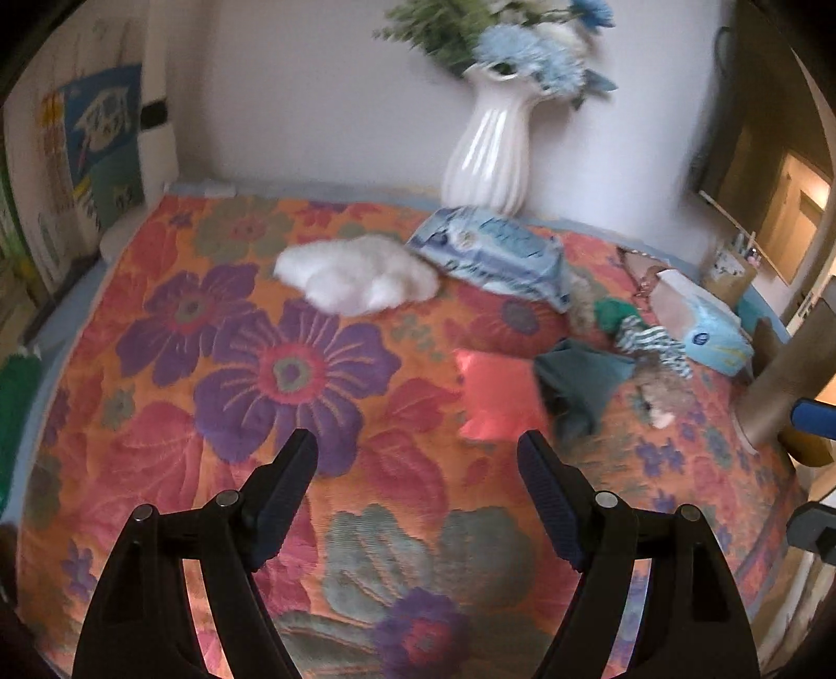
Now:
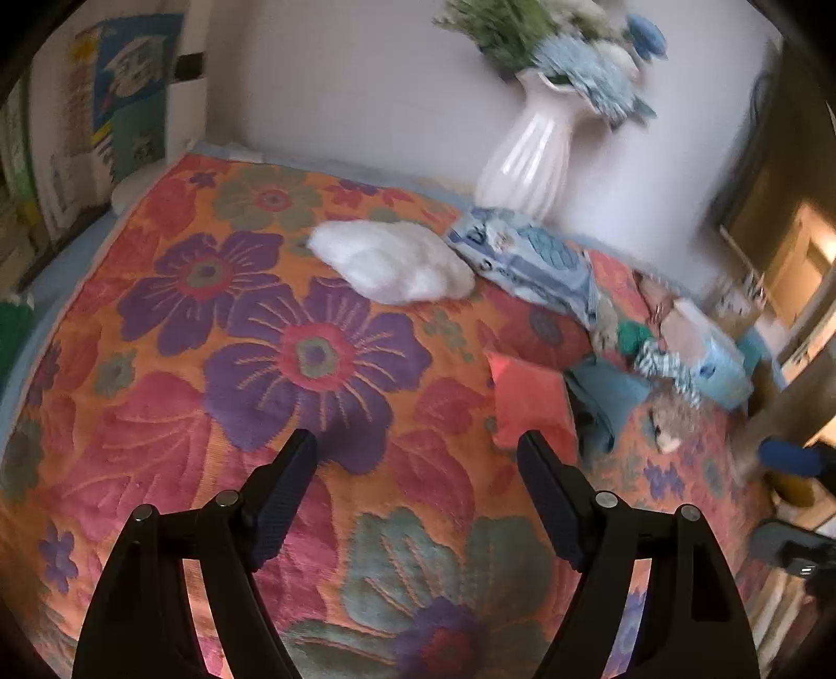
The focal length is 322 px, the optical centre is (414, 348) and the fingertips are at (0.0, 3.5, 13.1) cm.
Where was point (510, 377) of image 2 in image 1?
[477, 371]
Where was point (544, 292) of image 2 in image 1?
[513, 282]
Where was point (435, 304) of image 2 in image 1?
[401, 310]
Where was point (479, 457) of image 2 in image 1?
[450, 452]
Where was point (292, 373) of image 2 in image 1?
[271, 391]
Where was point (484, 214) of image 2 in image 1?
[448, 214]
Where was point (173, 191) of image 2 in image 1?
[155, 235]
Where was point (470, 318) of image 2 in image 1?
[439, 318]
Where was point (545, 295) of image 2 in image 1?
[514, 285]
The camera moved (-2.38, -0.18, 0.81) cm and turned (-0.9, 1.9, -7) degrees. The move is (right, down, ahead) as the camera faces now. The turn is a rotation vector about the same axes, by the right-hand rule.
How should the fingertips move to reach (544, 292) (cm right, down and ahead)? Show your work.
Same point in image 1: (513, 282)
Lens distortion: too large to triangulate
Depth ≈ 22.0 cm
Right of the camera ≈ 9.5 cm
Down from the camera ≈ -4.1 cm
Offset = (right, down, depth) − fingertips = (9.5, -4.1, 22.0) − (0.0, 3.5, 13.1) = (9.5, -7.6, 8.9) cm
Between the fingers? no
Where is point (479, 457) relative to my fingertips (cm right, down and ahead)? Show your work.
Same point in image 1: (450, 452)
Lens distortion: small
Without the rotation = (450, 452) rotated by (0.9, -1.9, 7) degrees = (427, 449)
Disparity in x = 427 − 479 = -52 px
Pixels from centre = 427 − 414 = 13 px
Depth = (focal length × move right − pixels from centre × move ahead) / disparity = (322 × (-2.38) − 13 × 0.81) / (-52) = (-766.36 − 10.53) / (-52) = -776.89 / (-52) = 14.9 cm
Right of the camera ≈ 3.2 cm
Down from the camera ≈ 5.3 cm
Offset = (right, down, depth) − fingertips = (3.2, 5.3, 14.9) − (0.0, 3.5, 13.1) = (3.2, 1.8, 1.8) cm
Between the fingers? no
